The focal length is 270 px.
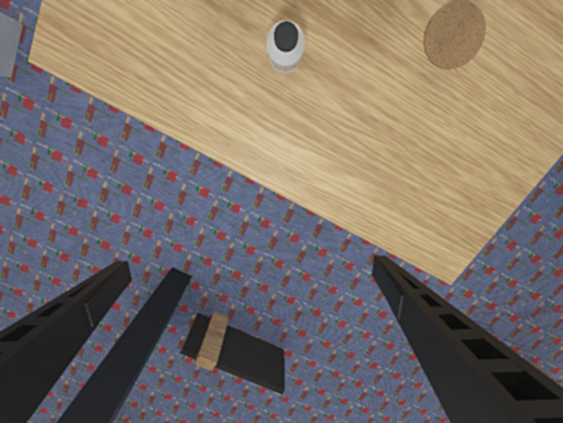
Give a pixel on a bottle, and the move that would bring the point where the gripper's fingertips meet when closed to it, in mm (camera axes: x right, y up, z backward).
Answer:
(285, 45), offset (16, 223, -219)

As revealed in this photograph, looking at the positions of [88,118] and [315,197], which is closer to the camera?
[315,197]

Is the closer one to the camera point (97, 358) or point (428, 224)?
point (428, 224)

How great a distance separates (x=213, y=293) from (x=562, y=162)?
6.672 feet

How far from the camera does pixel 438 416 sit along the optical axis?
2004 mm

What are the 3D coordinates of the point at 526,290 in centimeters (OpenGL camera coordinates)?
(148.8, -47.8, -166.7)

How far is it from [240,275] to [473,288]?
4.631 ft

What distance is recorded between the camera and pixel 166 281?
148.2 centimetres

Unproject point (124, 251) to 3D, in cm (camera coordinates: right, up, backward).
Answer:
(-90.4, -23.2, -158.1)

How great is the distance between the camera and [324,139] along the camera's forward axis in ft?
1.53

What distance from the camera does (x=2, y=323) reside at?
1.74 m

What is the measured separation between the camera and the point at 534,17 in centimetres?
41.1

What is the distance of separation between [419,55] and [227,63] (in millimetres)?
300

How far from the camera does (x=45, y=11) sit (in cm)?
40.7

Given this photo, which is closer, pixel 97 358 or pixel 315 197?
pixel 315 197

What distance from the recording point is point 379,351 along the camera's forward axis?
71.42 inches

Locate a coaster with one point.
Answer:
(454, 34)

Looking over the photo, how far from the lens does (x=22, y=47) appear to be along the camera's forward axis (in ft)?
4.12

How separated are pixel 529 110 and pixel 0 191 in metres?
2.17
